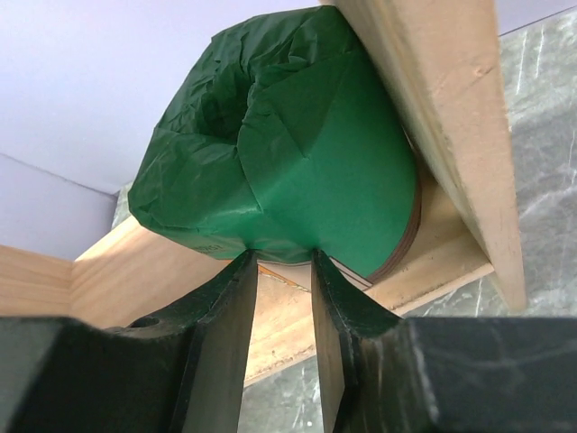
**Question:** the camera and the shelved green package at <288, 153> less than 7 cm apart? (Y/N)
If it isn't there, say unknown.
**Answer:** N

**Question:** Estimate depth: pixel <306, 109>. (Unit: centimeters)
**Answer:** 12.1 cm from the camera.

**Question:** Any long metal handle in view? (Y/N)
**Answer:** N

